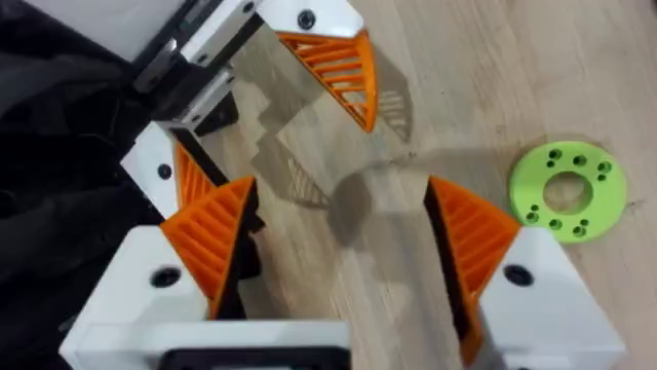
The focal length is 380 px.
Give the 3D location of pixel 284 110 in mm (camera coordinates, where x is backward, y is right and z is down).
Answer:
(-415, -53, -77)

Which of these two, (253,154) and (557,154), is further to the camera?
(253,154)

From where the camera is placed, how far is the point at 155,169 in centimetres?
24.3

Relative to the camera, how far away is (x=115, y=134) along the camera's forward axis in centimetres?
24.8

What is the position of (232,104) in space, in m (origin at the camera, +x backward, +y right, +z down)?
(-0.430, -0.115, -0.086)

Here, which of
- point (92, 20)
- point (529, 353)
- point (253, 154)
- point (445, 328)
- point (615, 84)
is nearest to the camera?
point (529, 353)

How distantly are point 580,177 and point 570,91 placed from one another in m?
0.077

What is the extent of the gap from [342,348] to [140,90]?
0.681 feet

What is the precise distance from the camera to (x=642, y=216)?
1.078 feet

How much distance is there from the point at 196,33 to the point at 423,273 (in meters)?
0.303

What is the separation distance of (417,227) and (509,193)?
0.305 ft

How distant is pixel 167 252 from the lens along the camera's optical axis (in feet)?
0.438

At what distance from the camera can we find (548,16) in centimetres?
33.5

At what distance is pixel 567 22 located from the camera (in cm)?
33.1

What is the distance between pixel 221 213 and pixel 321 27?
4.85 inches

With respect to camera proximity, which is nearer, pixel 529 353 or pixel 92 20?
pixel 529 353

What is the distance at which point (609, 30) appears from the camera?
32.3 centimetres

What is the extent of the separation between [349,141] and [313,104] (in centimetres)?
5.6

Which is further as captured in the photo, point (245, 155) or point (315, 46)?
point (245, 155)

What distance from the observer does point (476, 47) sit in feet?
1.162

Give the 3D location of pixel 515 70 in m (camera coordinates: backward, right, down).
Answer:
(-0.346, 0.169, -0.101)

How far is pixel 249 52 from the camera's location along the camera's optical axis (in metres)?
0.421

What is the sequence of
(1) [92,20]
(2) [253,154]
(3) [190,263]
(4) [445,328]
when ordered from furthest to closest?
(2) [253,154], (4) [445,328], (1) [92,20], (3) [190,263]
